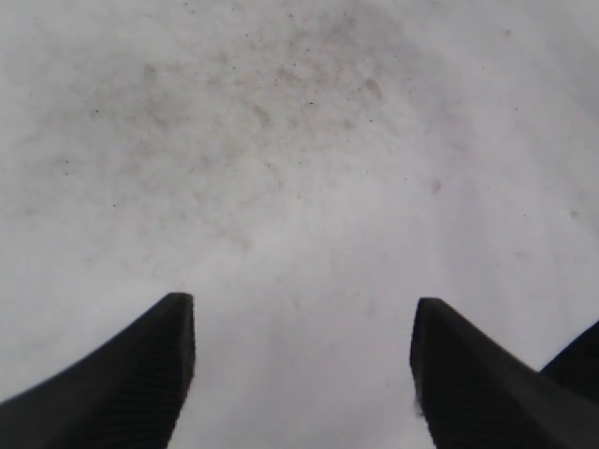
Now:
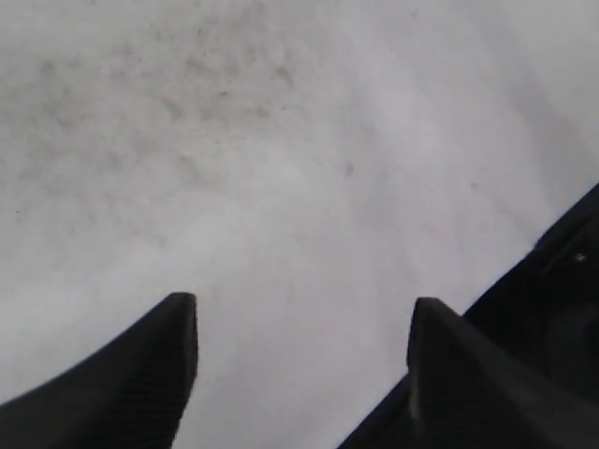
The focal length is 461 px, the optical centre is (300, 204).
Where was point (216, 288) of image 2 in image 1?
[296, 297]
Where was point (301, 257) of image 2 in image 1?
[383, 273]
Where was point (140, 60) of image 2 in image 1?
[235, 68]
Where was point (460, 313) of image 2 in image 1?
[556, 350]
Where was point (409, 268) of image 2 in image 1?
[499, 296]
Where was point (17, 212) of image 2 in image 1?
[114, 206]
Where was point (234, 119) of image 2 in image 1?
[321, 128]
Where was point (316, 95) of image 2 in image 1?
[404, 109]
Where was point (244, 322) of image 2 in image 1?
[323, 335]
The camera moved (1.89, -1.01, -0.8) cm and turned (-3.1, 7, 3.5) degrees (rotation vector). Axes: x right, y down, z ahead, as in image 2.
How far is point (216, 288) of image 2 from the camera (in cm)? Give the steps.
In image 1: (296, 297)
Lens distortion: small
Without the rotation = (296, 297) rotated by (3.1, -7, -3.5) degrees = (245, 274)
Shift in x = 245 − 216 = 29 px
Pixels from centre = 245 − 300 = -55 px
Depth = (focal length × move right − pixels from centre × move ahead) / shift = (461 × 1.89 − (-55) × (-0.8)) / 29 = (871.29 − 44) / 29 = 827.29 / 29 = 28.5 cm
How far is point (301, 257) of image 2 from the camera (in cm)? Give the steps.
In image 1: (383, 273)
Lens distortion: small
Without the rotation = (383, 273) rotated by (3.1, -7, -3.5) degrees = (329, 243)
Shift in x = 329 − 301 = 28 px
Pixels from centre = 329 − 300 = 29 px
Depth = (focal length × move right − pixels from centre × move ahead) / shift = (461 × 1.89 − 29 × (-0.8)) / 28 = (871.29 − (-23.2)) / 28 = 894.49 / 28 = 31.9 cm
